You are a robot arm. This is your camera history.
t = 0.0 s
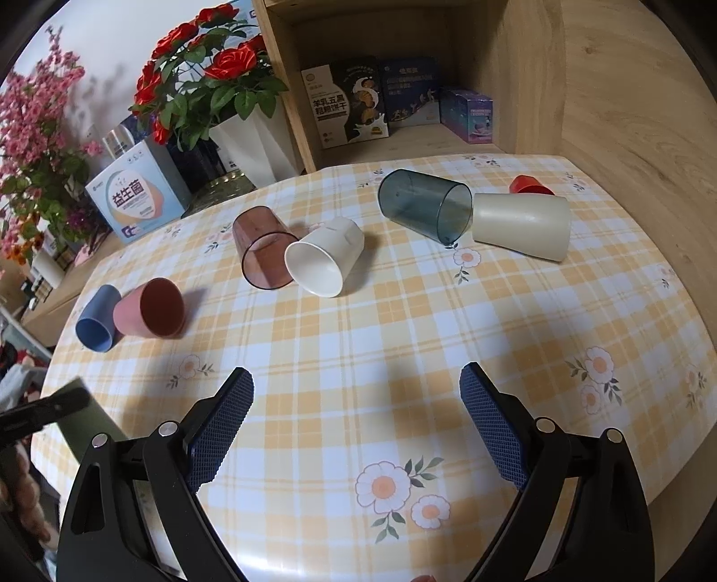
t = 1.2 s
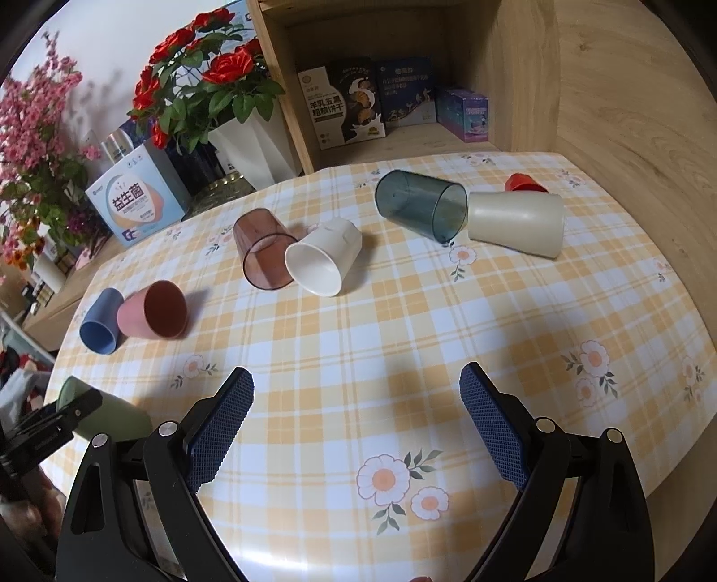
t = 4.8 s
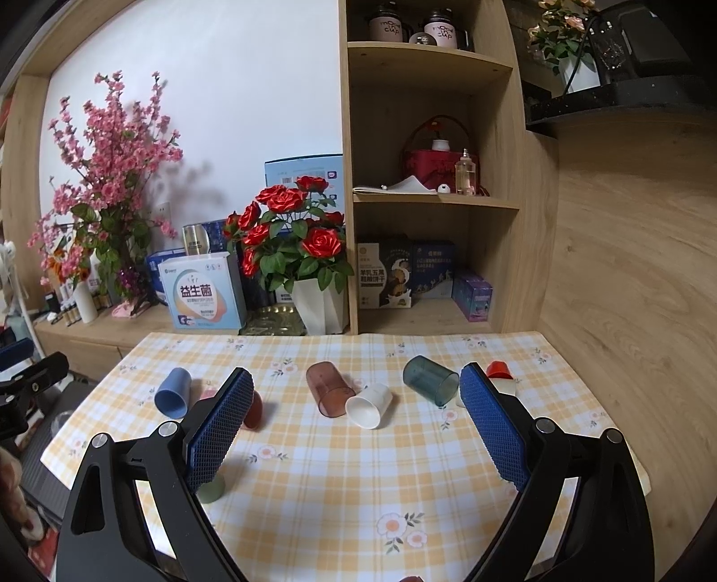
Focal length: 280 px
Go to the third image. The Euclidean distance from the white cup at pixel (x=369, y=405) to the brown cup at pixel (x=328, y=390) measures 7.2 centimetres.
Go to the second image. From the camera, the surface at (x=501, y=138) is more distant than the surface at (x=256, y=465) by 27.5 centimetres.
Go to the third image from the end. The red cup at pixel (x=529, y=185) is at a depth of 26.6 centimetres.
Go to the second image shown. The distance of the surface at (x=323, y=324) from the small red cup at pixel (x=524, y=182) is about 28.8 centimetres.
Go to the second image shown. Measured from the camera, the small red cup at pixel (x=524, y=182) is 26.8 centimetres away.
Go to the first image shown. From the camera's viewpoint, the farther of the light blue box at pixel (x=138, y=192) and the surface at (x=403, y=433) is the light blue box at pixel (x=138, y=192).
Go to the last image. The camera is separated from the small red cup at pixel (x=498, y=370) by 47.8 centimetres.
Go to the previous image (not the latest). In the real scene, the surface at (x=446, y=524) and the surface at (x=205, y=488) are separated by 20.3 centimetres, point to point.
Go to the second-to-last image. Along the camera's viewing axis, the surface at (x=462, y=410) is 18.8 centimetres out.
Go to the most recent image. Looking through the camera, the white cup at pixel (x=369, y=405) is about 43.5 centimetres away.
